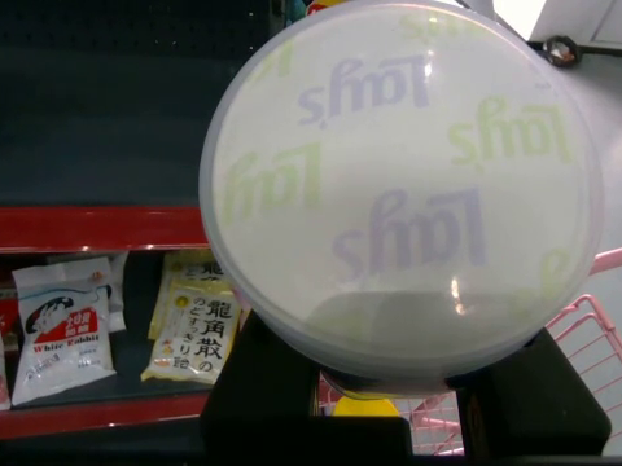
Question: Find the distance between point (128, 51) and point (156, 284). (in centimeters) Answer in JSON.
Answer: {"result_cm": 40.5}

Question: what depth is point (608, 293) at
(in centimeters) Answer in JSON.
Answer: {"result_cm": 156.8}

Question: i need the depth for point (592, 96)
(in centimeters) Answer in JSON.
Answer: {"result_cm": 268.5}

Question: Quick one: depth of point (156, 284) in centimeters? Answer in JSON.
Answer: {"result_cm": 80.4}

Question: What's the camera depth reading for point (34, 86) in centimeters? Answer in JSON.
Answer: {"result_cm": 50.1}

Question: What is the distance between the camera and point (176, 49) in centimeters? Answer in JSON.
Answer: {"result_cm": 57.9}

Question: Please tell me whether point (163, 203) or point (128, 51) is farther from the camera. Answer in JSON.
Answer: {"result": "point (128, 51)"}

